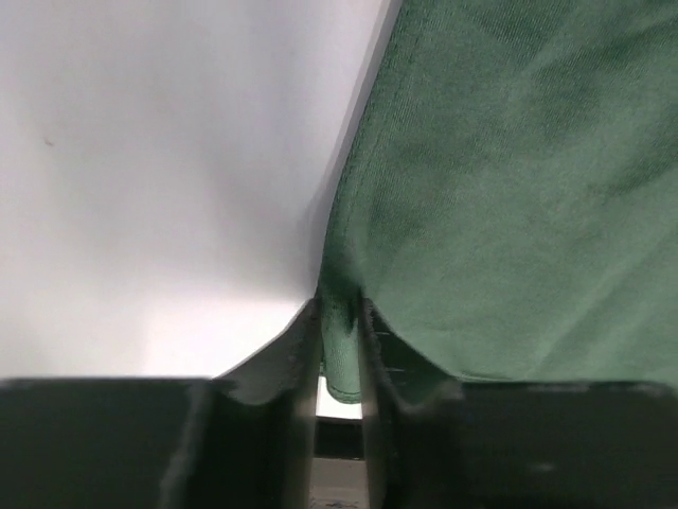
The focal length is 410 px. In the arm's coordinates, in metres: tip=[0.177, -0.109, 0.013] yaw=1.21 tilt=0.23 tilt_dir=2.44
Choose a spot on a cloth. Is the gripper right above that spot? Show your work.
Cloth: at (504, 217)
Spot straight below the gripper: (335, 296)
Error right in the picture ≈ 0.056 m
Error up in the picture ≈ 0.032 m
Picture right, in the arm's axes = (cos(yaw), sin(yaw)) = (cos(1.21), sin(1.21)) = (0.353, 0.936)
Picture up, in the arm's axes = (-sin(yaw), cos(yaw)) = (-0.936, 0.353)
Move = error right · picture right + error up · picture up = 0.056 · (0.353, 0.936) + 0.032 · (-0.936, 0.353) = (-0.010, 0.064) m
Target = tip + move = (0.177, -0.109) + (-0.010, 0.064) = (0.167, -0.045) m
Distance to move = √((-0.010)² + 0.064²) = 0.065 m
Lined up (within 0.02 m)? 0.065 ≥ 0.02, so no
